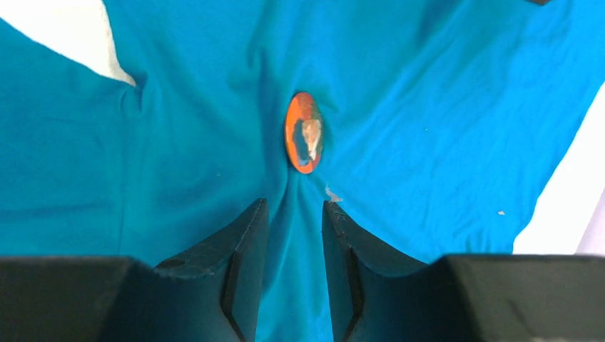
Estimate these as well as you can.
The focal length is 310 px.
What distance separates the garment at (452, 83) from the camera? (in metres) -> Depth: 0.228 m.
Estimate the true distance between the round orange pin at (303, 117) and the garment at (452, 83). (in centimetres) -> Straight line: 13.0 cm.
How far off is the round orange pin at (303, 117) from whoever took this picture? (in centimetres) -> It's 17.0 cm away.
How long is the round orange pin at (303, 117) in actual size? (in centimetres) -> 4.5 cm, roughly.
